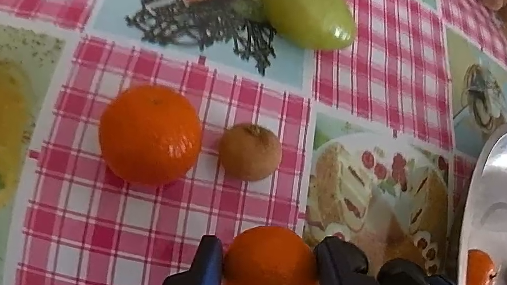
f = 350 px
Viewed upside down, would the brown fruit located at 250,151 look lower in the photo than the green fruit located at 309,11?
[A] yes [B] no
Answer: [B] no
A curtain is lowered over the photo from its top edge. Which of the brown fruit located at 250,151 or the orange mandarin located at 269,278 gets covered first?
[A] the brown fruit [B] the orange mandarin
Answer: [A] the brown fruit
Moving the orange mandarin located at 269,278 and the green fruit located at 309,11 only sideways so that one eclipses the other as seen from the camera, which gets eclipsed, the green fruit located at 309,11 or the orange mandarin located at 269,278?
[A] the green fruit [B] the orange mandarin
Answer: [A] the green fruit
If the only one of the green fruit located at 309,11 and the orange mandarin located at 269,278 left unmoved is the one nearest the lens, is the green fruit located at 309,11 left unmoved?
[A] no [B] yes
Answer: [A] no
